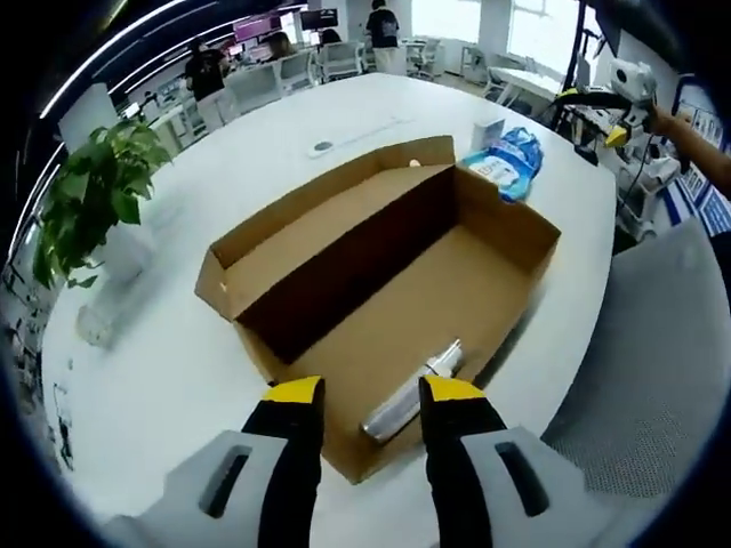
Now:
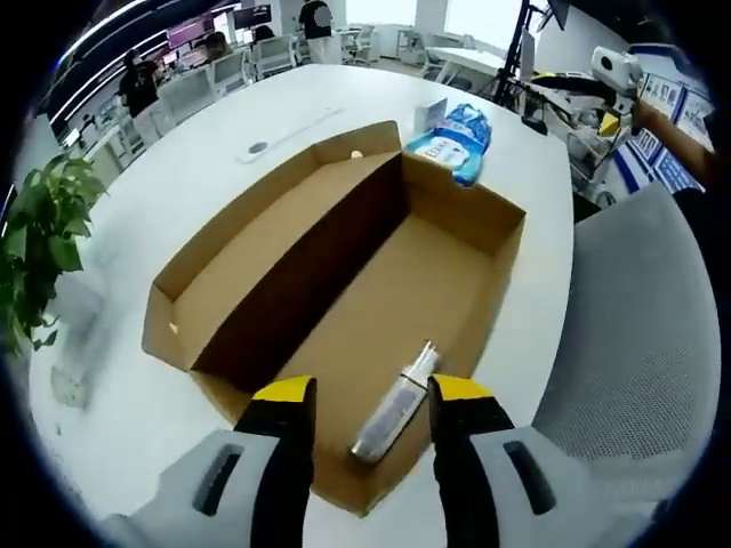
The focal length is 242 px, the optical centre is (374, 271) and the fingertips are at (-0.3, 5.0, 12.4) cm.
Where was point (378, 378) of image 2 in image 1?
[403, 365]
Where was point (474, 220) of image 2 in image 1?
[514, 236]
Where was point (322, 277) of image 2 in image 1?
[369, 267]
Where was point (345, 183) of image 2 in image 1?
[400, 187]
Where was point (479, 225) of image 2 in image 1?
[518, 241]
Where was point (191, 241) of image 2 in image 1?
[252, 218]
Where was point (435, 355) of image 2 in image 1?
[459, 353]
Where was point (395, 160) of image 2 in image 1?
[448, 172]
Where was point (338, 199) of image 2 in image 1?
[392, 199]
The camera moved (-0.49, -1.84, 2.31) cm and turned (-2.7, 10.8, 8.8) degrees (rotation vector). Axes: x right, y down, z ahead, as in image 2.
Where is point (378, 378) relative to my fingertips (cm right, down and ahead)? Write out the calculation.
Same point in image 1: (403, 365)
Lens distortion: small
With the camera's turn undone = (403, 365) rotated by (2.7, -10.8, -8.8) degrees = (370, 349)
Shift in y = 349 - 378 = -29 px
Pixels from centre = 349 - 271 = 78 px
Depth = (focal length * move down - pixels from centre * move ahead) / shift = (242 * (-1.84) - 78 * 2.31) / (-29) = (-445.28 - 180.18) / (-29) = -625.46 / (-29) = 21.6 cm
Right of the camera: about 0.4 cm
Down from the camera: about 10.2 cm
From the fingertips = (right, down, depth) - fingertips = (0.4, 10.2, 21.6) - (-0.3, 5.0, 12.4) = (0.7, 5.2, 9.2) cm
Between the fingers? no
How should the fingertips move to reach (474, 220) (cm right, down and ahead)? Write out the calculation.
Same point in image 1: (514, 236)
Lens distortion: too large to triangulate
Depth: about 25.5 cm
Right of the camera: about 11.5 cm
Down from the camera: about -5.8 cm
From the fingertips = (right, down, depth) - fingertips = (11.5, -5.8, 25.5) - (-0.3, 5.0, 12.4) = (11.8, -10.8, 13.1) cm
Between the fingers? no
